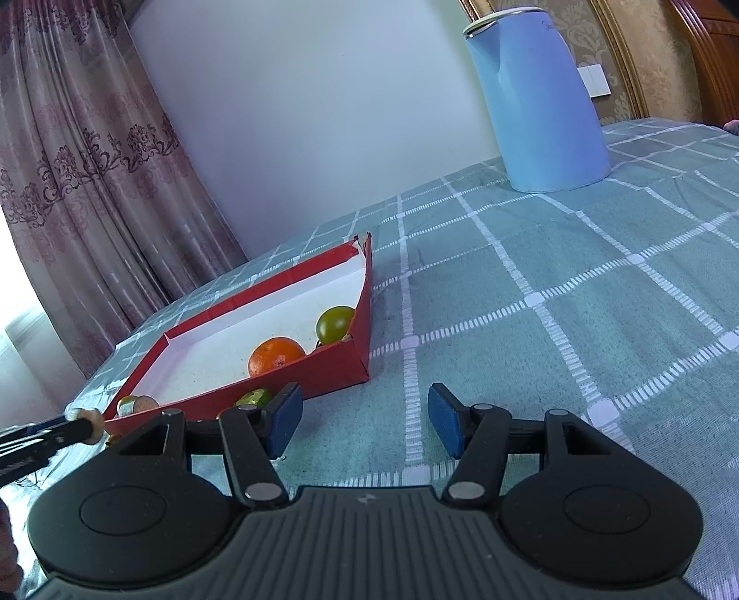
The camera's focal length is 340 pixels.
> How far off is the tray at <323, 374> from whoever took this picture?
Approximately 21.7 cm
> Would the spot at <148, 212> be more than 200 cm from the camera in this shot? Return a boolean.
False
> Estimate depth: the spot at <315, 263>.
Approximately 38.3 cm
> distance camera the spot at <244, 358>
Approximately 32.7 cm
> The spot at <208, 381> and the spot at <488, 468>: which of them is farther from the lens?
The spot at <208, 381>
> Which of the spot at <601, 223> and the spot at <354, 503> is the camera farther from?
The spot at <601, 223>
